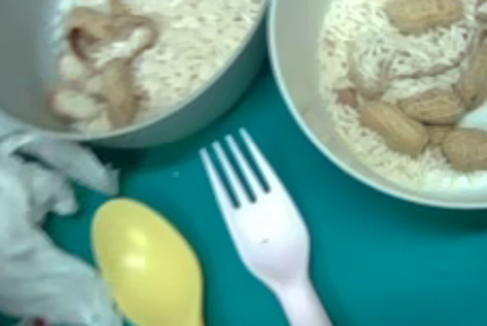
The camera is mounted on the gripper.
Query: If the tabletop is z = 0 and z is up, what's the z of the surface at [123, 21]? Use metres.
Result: 0.000 m.
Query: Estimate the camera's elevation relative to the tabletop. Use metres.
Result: 0.233 m.
